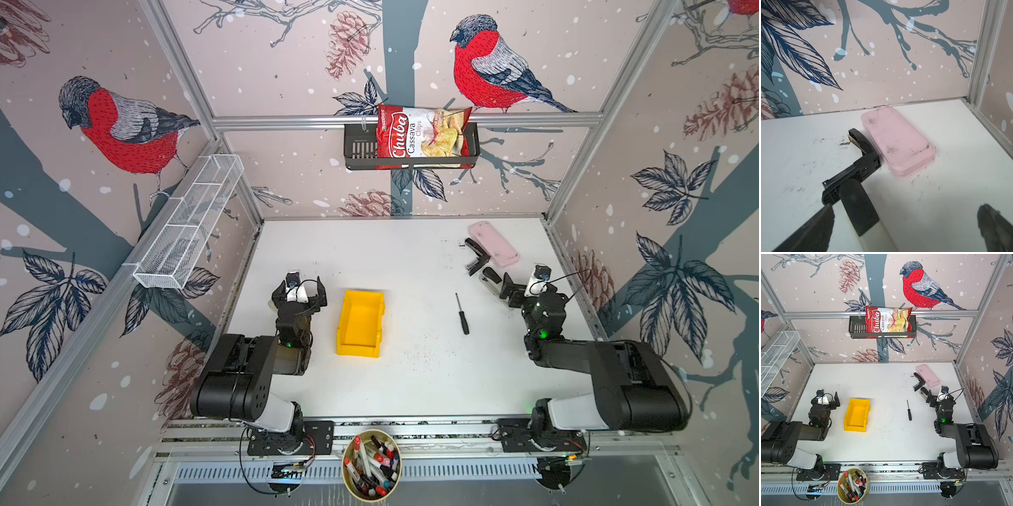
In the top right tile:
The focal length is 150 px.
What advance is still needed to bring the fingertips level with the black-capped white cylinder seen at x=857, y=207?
5.0 centimetres
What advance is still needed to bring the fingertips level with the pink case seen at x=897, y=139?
19.0 centimetres
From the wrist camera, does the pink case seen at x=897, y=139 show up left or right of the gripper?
Left
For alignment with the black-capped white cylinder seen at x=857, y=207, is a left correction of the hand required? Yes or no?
Yes
